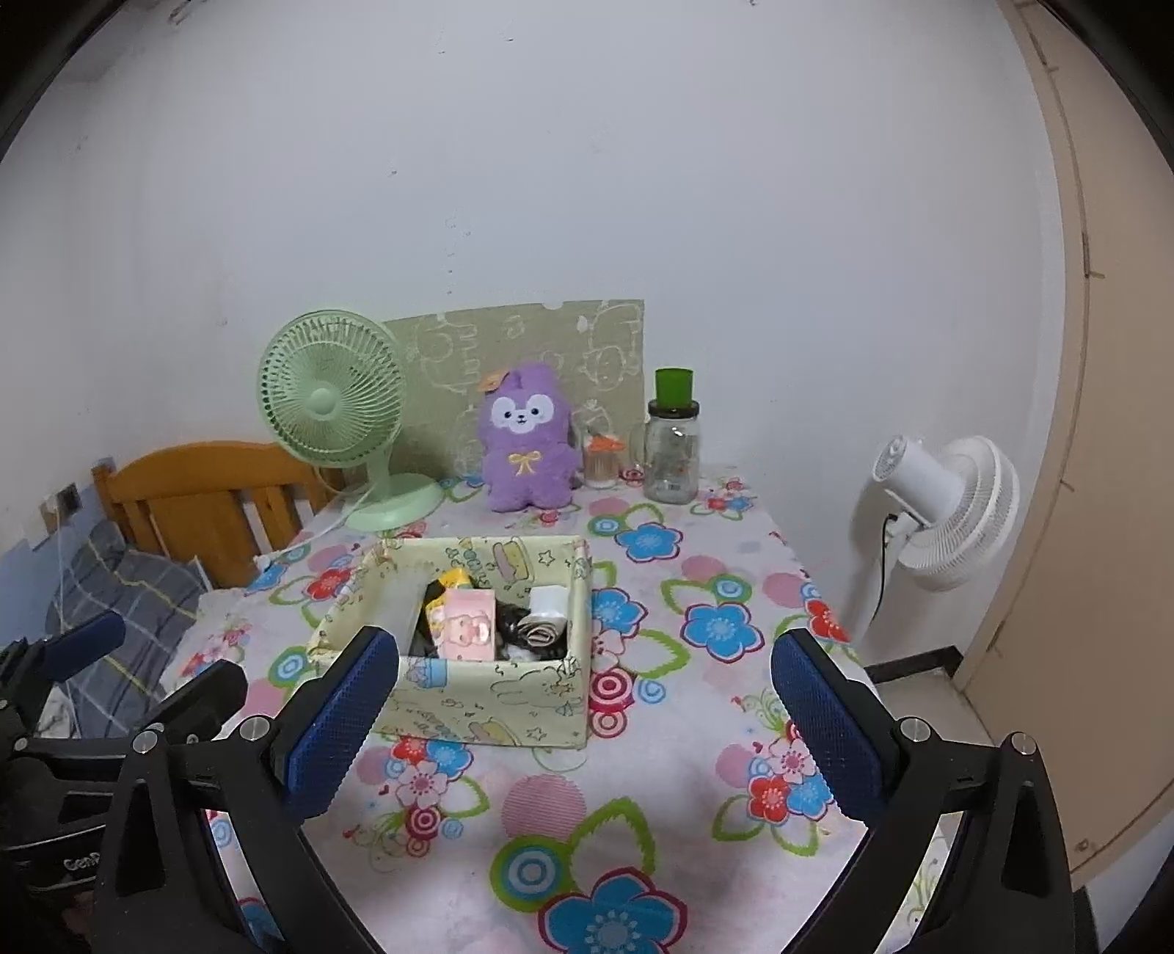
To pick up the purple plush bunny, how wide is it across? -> About 125 mm
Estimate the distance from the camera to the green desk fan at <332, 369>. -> About 470 mm
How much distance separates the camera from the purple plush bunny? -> About 619 mm
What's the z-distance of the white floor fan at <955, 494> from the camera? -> About 557 mm
